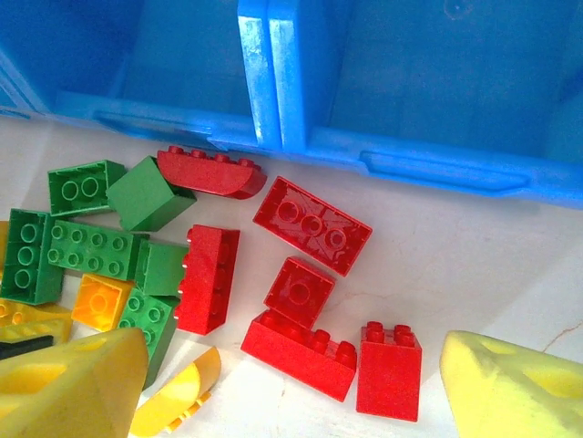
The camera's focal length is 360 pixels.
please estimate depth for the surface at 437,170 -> It's roughly 6.6 inches from the lens.
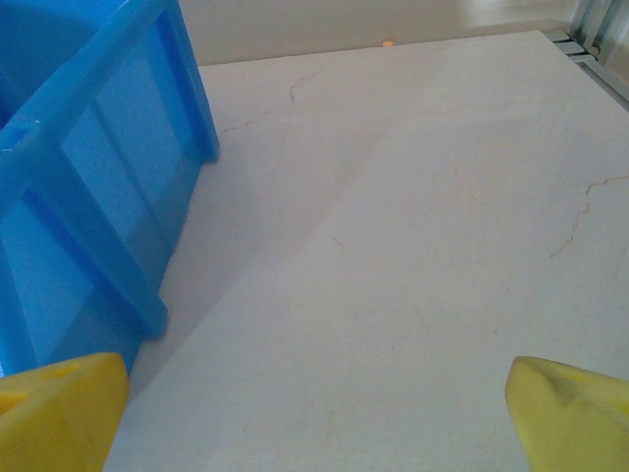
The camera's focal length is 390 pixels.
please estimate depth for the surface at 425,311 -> It's roughly 7.3 inches from the lens.
